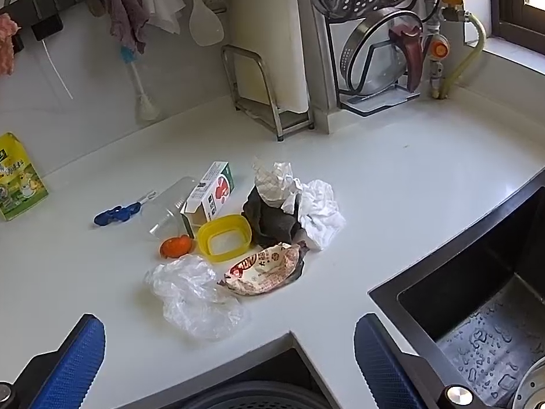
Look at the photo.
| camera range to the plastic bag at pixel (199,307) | 0.399 m |
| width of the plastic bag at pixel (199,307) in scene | 0.074 m |
